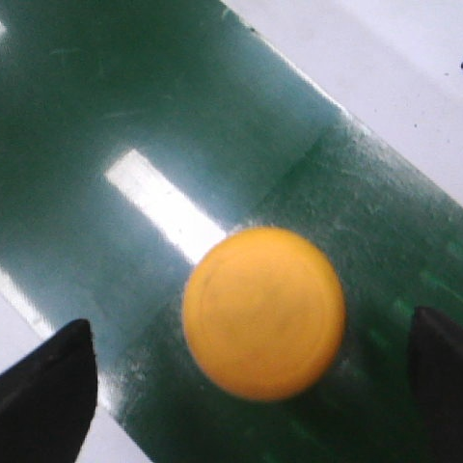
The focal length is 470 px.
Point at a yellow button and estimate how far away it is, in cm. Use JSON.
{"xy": [263, 298], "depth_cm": 12.2}
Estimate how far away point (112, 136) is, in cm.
19.6
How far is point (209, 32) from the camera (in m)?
0.203
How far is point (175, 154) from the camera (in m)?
0.192
